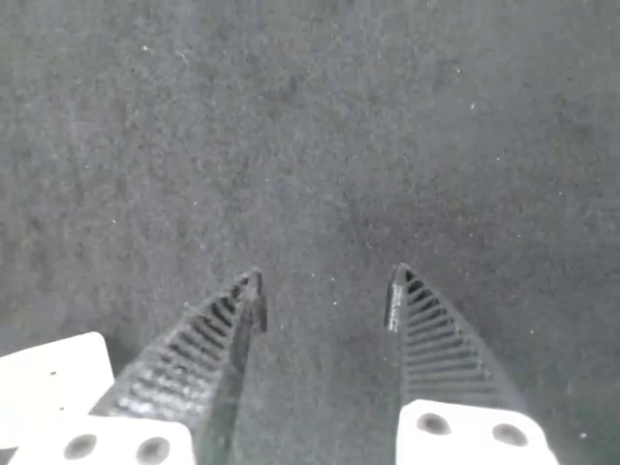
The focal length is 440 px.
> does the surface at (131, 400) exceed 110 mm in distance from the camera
no
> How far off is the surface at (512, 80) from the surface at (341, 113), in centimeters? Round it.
I'd say 6 cm.
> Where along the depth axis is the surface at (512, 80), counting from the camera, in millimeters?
Maybe 150 mm.
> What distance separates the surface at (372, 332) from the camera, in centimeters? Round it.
15 cm from the camera.
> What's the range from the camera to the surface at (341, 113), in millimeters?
Estimated at 156 mm.
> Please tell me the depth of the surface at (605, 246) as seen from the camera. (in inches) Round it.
6 in or so.
